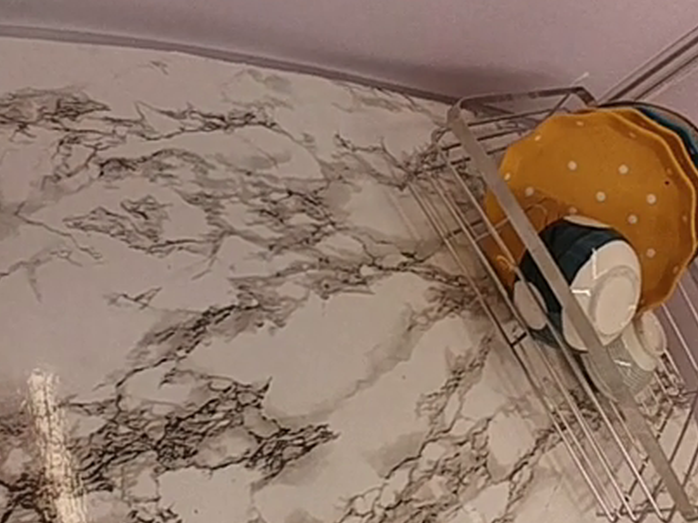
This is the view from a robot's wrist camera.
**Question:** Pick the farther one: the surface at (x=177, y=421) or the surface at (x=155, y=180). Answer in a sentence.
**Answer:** The surface at (x=155, y=180) is deeper.

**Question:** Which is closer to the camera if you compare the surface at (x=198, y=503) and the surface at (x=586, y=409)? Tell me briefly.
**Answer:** The surface at (x=198, y=503), I think.

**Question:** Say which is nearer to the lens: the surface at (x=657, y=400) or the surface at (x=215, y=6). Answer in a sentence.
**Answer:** I'd say the surface at (x=215, y=6).

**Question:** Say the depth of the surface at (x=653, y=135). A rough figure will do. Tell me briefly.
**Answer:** Roughly 44 centimetres.

